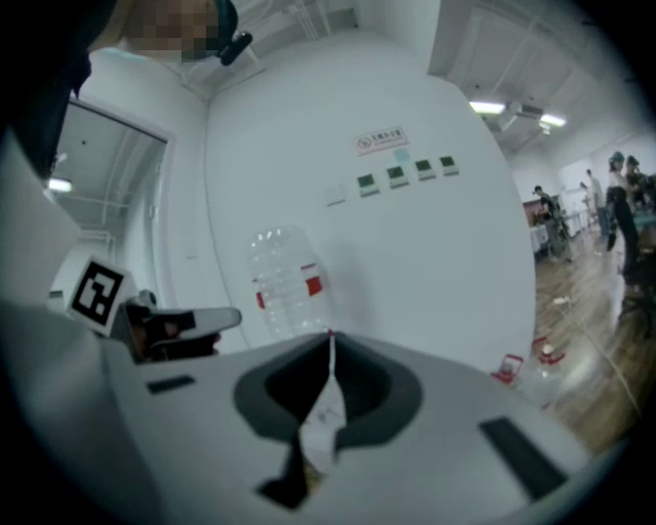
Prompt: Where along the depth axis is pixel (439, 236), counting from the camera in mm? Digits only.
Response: 566

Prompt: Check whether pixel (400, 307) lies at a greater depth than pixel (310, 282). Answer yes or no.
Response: yes

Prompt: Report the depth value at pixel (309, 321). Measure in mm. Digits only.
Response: 514

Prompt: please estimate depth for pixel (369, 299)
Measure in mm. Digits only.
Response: 634

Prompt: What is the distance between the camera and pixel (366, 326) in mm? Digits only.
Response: 636

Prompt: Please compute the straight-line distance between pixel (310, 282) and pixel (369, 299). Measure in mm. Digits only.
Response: 290

